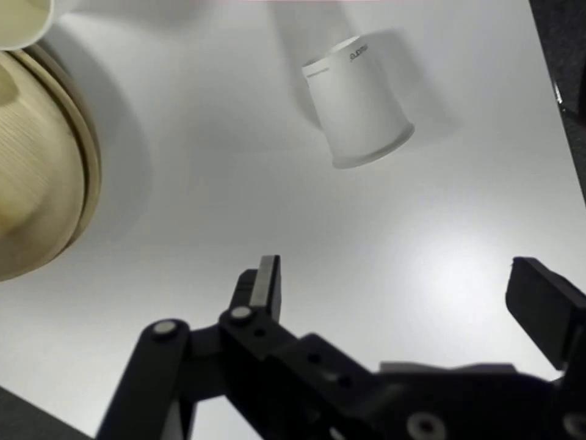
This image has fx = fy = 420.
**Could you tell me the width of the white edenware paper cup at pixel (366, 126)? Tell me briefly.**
Approximately 2.6 inches.

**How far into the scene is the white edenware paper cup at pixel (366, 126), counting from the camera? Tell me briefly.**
It's roughly 13.2 inches from the lens.

